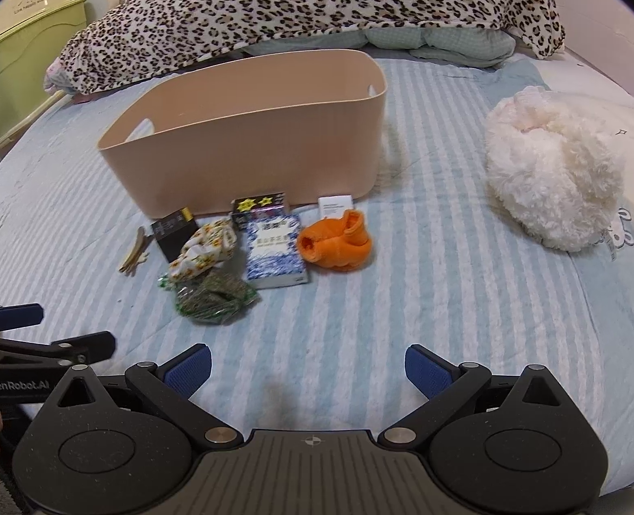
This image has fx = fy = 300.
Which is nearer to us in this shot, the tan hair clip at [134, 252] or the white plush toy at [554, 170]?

white plush toy

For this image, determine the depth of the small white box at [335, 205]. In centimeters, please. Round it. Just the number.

28

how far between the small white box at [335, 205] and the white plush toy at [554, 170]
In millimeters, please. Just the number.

216

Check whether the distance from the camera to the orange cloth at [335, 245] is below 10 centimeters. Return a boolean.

False

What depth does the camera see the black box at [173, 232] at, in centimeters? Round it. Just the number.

26

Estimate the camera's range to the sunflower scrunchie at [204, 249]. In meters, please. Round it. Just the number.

0.22

